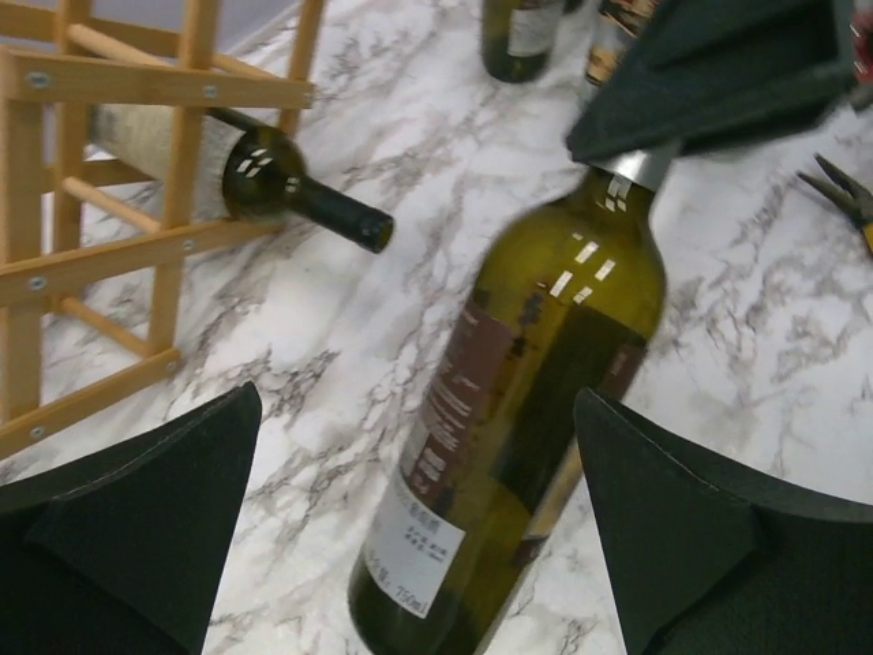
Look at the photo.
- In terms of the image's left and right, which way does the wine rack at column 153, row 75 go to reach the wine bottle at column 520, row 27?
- right
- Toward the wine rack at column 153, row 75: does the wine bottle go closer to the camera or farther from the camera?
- closer
